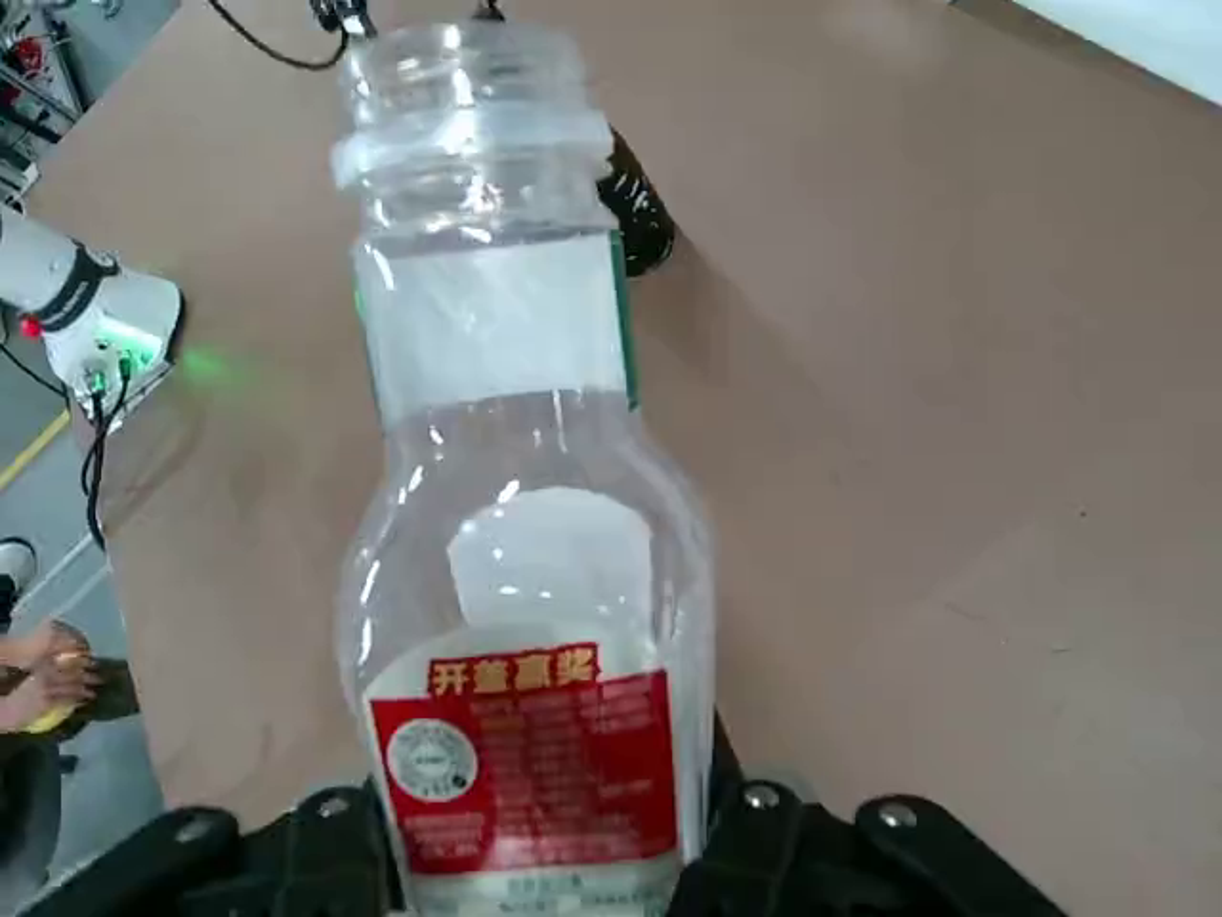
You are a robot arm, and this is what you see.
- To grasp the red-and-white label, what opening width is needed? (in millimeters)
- About 40 millimeters across.
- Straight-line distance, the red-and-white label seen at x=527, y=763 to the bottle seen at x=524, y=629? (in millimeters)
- Best guess: 19 millimeters.
